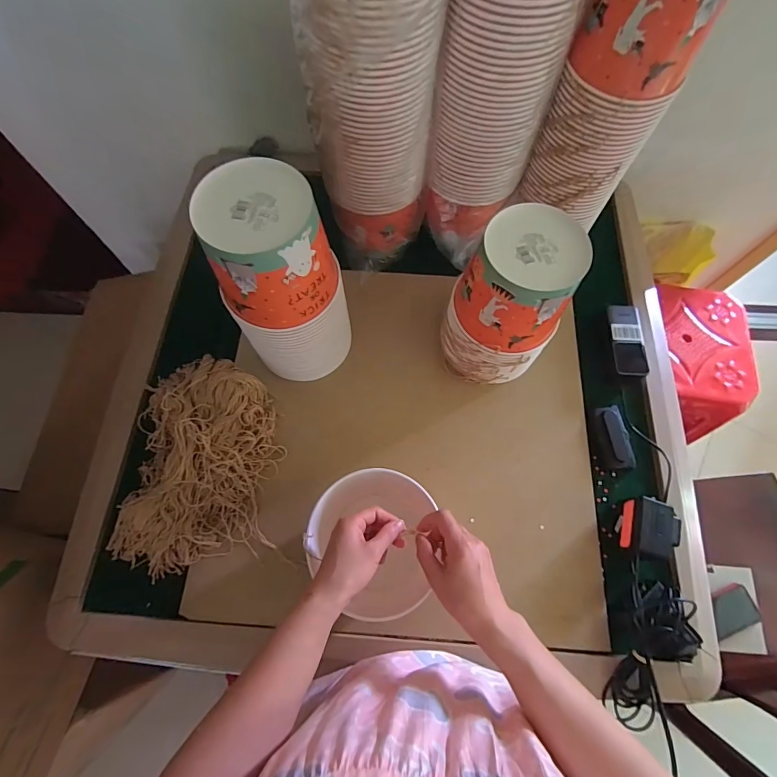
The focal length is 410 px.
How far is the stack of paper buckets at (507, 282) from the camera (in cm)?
59.0
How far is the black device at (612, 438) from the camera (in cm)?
64.0
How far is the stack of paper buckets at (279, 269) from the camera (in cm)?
56.5
